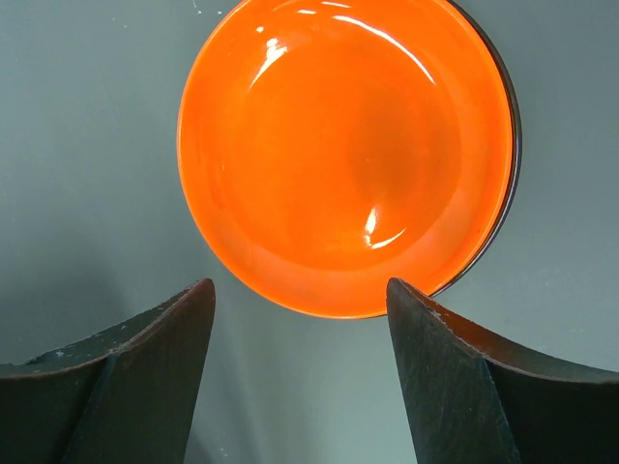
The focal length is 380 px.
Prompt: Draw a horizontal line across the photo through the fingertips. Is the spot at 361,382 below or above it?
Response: below

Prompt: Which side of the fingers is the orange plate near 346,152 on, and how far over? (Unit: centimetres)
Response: right by 2.2 centimetres

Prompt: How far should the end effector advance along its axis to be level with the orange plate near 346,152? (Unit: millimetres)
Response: 68 millimetres

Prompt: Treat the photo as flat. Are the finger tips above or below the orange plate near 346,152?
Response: below

